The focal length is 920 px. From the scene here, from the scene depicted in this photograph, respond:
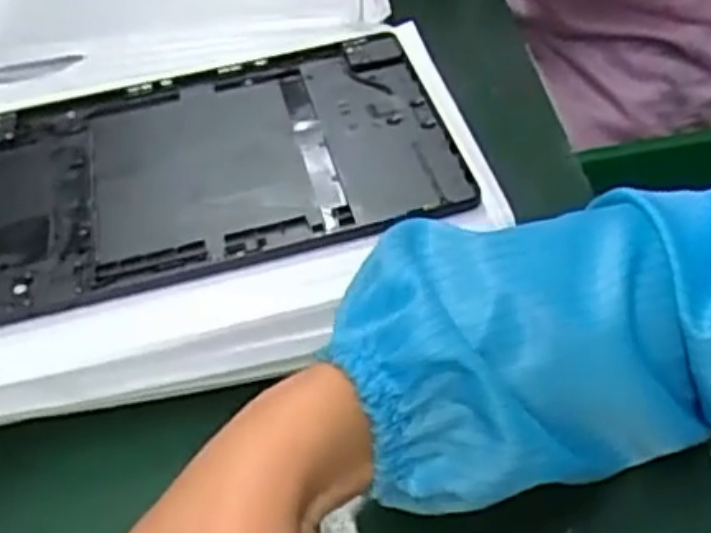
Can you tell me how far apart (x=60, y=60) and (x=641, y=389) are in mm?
393

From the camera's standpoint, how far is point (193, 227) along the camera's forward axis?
1.356 ft

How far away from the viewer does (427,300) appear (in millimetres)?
298

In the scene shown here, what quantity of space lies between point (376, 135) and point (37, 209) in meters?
0.162

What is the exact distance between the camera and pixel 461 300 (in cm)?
32.5

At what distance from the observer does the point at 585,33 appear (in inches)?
30.07

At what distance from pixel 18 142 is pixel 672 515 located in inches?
13.97

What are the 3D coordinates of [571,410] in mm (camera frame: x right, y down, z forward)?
(78, 52, 333)

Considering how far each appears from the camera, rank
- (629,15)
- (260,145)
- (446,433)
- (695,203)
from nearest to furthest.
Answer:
(446,433)
(695,203)
(260,145)
(629,15)

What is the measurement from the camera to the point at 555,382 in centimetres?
32.6

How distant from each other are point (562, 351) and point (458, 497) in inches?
2.41

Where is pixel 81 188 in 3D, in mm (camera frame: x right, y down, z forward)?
(-129, -38, 449)

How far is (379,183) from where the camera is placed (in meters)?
0.431

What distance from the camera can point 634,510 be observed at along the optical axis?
0.362 metres

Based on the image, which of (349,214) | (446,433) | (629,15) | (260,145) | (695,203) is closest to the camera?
(446,433)

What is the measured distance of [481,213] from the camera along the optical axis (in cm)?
40.7

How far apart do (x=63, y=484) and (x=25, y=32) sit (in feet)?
0.987

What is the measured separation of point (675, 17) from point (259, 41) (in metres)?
0.389

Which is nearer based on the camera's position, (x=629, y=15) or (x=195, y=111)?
(x=195, y=111)

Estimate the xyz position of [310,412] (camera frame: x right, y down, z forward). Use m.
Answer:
(-0.013, 0.044, 0.288)

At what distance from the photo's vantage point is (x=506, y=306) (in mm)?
320

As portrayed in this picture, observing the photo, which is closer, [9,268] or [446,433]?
[446,433]
